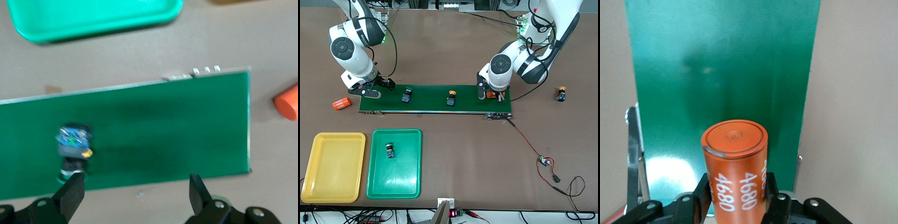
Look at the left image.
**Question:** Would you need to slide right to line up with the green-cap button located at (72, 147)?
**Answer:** No.

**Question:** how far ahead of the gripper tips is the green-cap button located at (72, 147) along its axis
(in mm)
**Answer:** About 86 mm.

